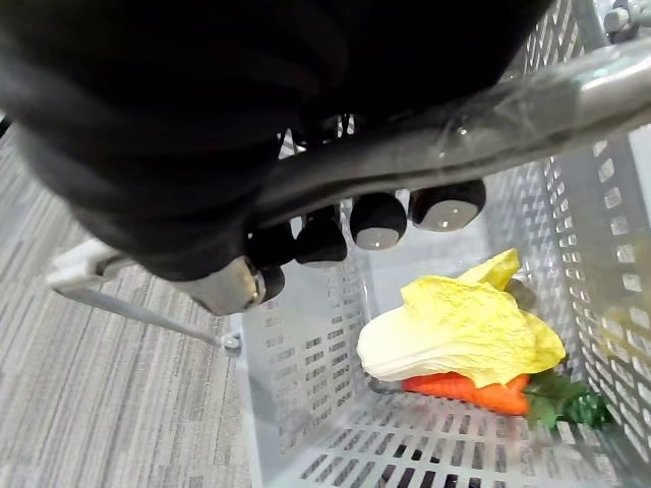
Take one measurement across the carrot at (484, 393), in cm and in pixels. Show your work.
True size ≈ 9.4 cm
Edge pixels: (420, 393), (524, 394)
Size in pixels = √((524 − 420)² + (394 − 393)²) = 104 px
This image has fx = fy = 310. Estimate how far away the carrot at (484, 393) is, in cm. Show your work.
Depth = focal length × true size ÷ size in pixels = 310 × 9.4 ÷ 104 = 28.0 cm
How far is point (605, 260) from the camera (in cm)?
15.0
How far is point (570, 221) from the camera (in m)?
0.186
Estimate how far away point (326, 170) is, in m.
0.076
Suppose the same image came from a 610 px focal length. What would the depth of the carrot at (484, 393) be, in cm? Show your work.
Depth = focal length × true size ÷ size in pixels = 610 × 9.4 ÷ 104 = 55.1 cm
